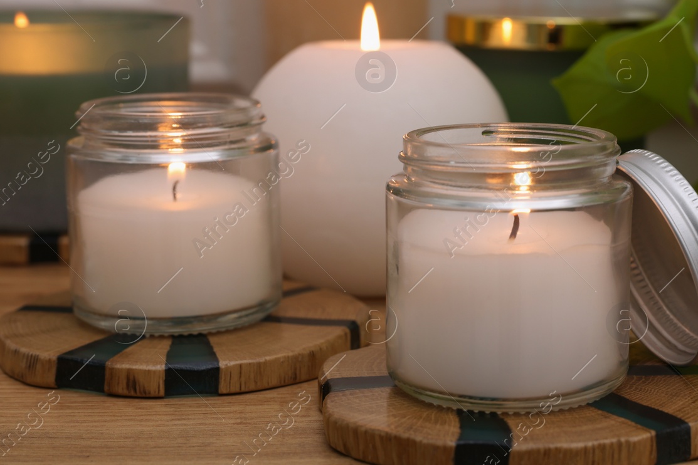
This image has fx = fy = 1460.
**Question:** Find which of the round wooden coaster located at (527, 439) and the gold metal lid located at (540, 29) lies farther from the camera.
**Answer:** gold metal lid

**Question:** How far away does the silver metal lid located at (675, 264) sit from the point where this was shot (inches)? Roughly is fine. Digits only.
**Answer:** 17

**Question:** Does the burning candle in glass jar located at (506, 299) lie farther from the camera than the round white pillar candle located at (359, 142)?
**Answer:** no

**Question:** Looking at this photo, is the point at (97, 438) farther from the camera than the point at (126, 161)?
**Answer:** no

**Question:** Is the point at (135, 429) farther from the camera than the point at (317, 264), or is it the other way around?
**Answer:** point at (317, 264)

